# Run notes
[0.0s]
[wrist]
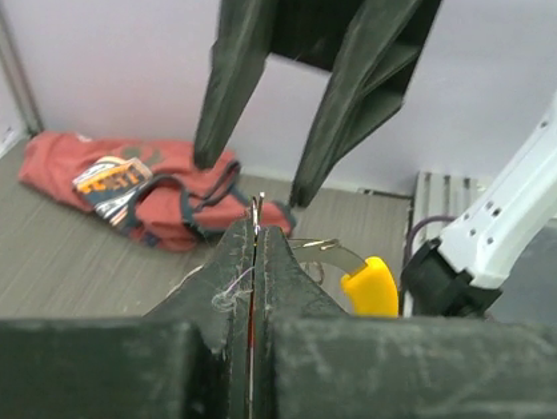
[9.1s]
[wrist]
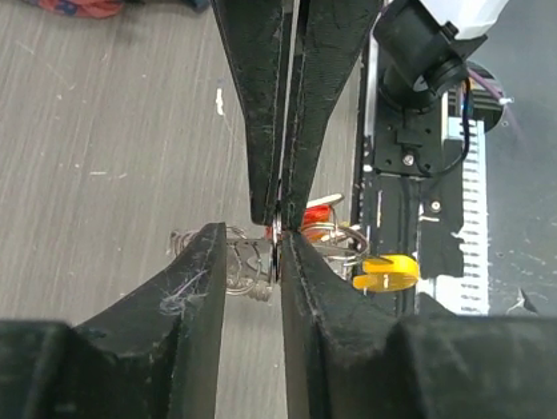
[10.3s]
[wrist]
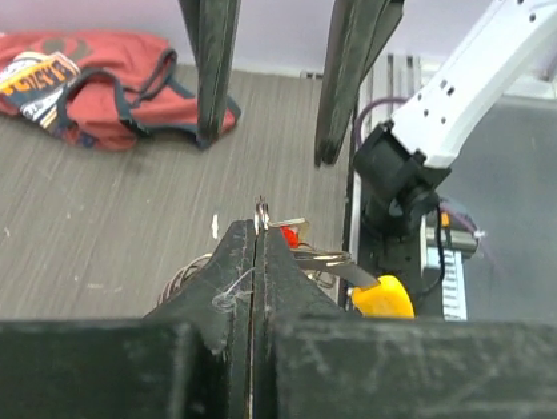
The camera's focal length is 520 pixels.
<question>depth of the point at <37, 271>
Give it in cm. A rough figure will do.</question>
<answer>about 58 centimeters</answer>
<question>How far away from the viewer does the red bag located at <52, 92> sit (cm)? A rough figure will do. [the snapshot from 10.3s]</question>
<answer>about 69 centimeters</answer>
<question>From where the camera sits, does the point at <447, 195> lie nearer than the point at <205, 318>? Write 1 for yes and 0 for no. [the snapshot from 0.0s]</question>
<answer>0</answer>
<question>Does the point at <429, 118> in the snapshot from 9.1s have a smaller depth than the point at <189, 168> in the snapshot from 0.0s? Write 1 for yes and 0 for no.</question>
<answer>1</answer>
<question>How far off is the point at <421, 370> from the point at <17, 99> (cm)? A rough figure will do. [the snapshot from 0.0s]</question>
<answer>about 105 centimeters</answer>
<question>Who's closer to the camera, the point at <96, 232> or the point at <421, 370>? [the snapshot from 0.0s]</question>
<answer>the point at <421, 370></answer>
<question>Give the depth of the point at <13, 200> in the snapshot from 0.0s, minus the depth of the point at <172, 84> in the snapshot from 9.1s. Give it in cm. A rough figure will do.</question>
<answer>24 centimeters</answer>
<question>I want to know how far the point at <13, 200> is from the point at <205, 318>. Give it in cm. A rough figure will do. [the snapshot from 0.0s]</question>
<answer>about 84 centimeters</answer>
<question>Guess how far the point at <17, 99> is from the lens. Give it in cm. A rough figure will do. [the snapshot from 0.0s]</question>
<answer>about 94 centimeters</answer>
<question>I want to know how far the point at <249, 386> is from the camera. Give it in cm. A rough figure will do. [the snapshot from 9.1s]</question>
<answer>about 49 centimeters</answer>
